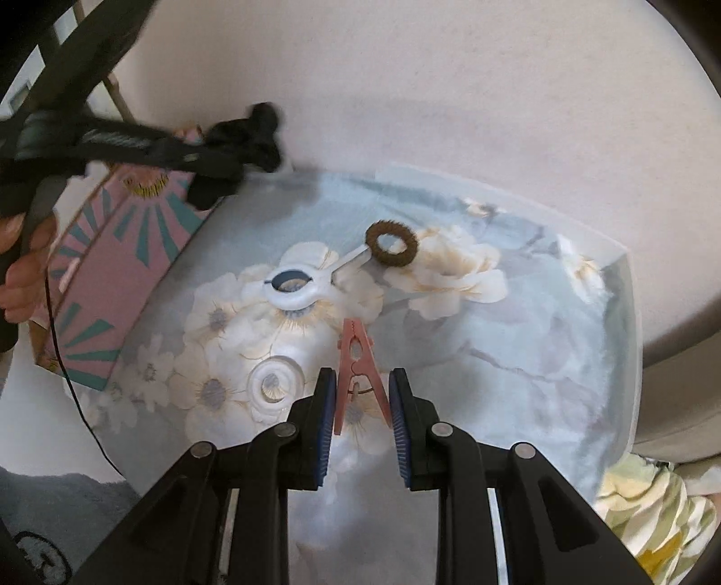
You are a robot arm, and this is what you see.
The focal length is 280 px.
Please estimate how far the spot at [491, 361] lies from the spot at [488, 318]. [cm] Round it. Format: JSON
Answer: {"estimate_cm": 4}
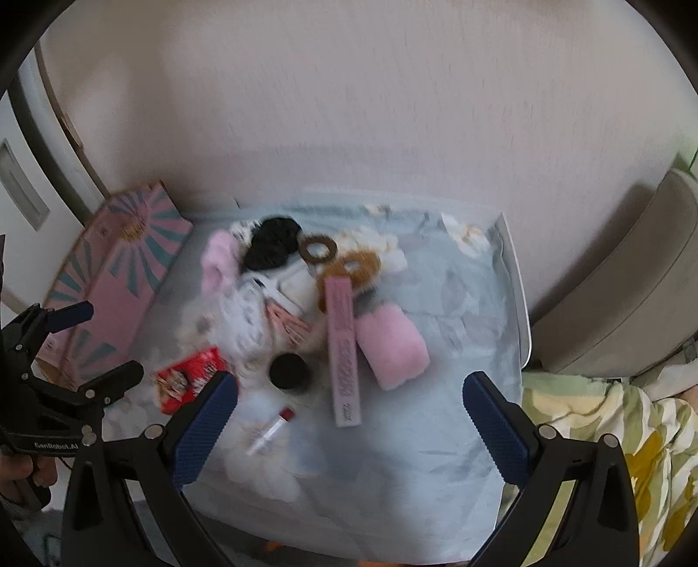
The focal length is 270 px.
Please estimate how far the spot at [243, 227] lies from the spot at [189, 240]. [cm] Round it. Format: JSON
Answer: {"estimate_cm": 10}
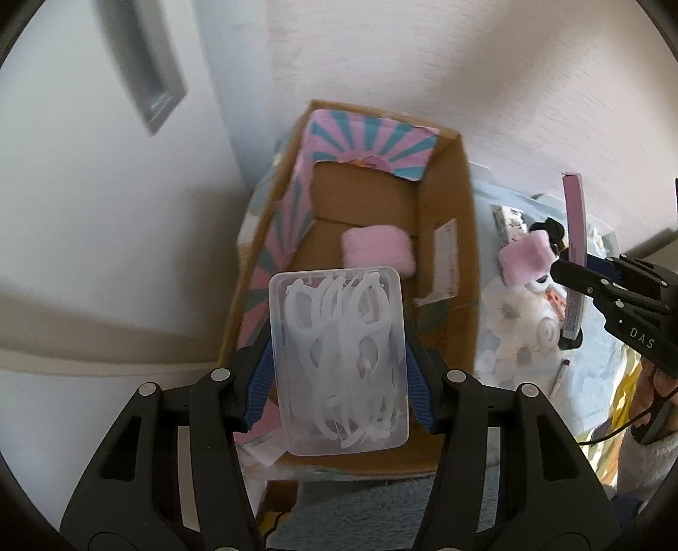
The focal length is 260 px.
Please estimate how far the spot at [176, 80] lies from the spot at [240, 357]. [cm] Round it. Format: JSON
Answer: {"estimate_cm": 20}
